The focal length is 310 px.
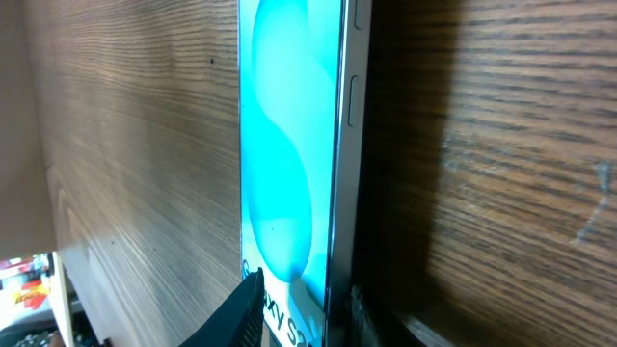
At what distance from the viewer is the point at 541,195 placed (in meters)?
0.07

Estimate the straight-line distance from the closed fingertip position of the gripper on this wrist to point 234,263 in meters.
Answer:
0.07

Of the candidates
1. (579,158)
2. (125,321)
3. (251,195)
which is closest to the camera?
(579,158)

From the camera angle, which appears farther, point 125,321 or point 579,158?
point 125,321

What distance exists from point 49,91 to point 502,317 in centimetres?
62.3

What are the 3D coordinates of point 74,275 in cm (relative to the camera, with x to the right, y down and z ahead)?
(-42.2, 18.7, 56.5)

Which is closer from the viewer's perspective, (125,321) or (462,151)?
(462,151)

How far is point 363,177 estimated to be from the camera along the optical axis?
3.82 inches

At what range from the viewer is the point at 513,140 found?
0.07 m

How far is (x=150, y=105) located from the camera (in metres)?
0.21

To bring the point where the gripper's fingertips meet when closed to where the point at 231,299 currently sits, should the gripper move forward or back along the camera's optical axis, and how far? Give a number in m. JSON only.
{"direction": "back", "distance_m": 0.022}

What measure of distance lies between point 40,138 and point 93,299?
1.217ft

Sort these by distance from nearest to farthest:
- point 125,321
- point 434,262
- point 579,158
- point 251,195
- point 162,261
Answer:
point 579,158, point 434,262, point 251,195, point 162,261, point 125,321

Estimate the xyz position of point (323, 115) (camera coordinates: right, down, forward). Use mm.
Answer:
(4, -14, 77)

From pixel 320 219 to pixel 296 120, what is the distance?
2.8cm

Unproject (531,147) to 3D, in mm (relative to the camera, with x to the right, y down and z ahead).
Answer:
(49, -5, 67)

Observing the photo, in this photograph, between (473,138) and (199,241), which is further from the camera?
(199,241)

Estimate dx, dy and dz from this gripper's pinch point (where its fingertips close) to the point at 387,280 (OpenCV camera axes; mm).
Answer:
(25, -2, 2)

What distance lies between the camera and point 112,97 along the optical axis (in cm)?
26.5

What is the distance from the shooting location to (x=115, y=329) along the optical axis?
38.6 cm

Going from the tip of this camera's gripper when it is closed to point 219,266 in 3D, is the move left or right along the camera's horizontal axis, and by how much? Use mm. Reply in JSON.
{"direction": "left", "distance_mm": 47}

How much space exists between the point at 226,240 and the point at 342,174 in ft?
0.35

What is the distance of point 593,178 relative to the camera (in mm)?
60

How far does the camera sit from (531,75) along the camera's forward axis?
65 mm

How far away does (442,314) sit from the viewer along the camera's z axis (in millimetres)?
85

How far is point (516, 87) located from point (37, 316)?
104.00 inches

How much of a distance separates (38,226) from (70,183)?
12.52 inches
